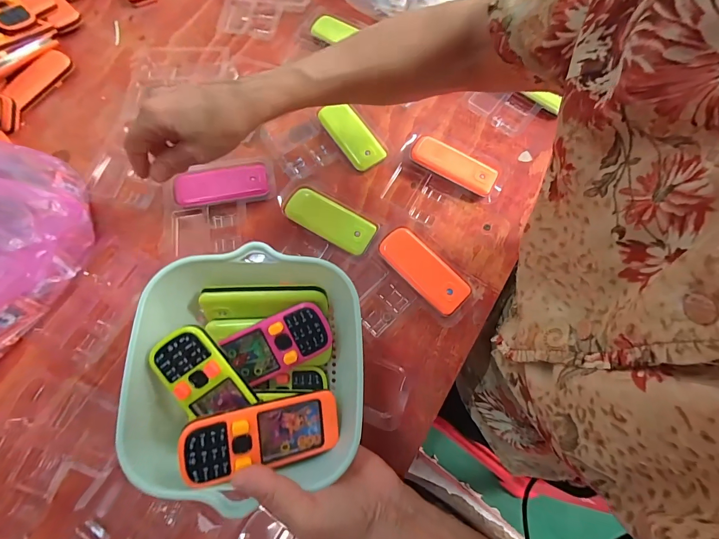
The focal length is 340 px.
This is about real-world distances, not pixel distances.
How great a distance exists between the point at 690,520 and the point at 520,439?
0.226 m

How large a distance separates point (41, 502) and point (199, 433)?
222mm

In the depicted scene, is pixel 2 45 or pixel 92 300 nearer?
pixel 92 300

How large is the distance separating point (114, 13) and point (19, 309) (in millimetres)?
479

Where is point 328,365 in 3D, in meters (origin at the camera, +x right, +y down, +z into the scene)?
(-0.027, 0.085, 0.299)

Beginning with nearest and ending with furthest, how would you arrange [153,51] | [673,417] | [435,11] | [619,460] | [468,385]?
[673,417] < [619,460] < [435,11] < [468,385] < [153,51]

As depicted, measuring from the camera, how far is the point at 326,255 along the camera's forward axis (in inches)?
14.38

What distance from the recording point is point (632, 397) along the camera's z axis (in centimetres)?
19.3

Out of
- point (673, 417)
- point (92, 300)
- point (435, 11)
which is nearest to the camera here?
point (673, 417)

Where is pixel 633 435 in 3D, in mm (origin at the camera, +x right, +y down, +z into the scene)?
(161, 98, 198)

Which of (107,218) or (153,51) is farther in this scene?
(153,51)

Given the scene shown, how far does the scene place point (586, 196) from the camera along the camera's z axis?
23.4 cm

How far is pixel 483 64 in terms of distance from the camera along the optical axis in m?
0.290

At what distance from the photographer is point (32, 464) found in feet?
1.022

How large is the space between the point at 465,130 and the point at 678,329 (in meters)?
0.342

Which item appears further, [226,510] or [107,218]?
[107,218]

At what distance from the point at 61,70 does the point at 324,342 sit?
556mm

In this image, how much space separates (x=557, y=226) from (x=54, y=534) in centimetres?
49.2

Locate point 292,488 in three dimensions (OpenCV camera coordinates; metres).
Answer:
(-0.041, 0.135, 0.209)

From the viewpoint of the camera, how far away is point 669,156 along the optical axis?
0.623 feet

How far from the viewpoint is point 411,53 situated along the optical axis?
276 millimetres

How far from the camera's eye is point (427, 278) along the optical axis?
1.182ft

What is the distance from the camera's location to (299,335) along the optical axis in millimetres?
266
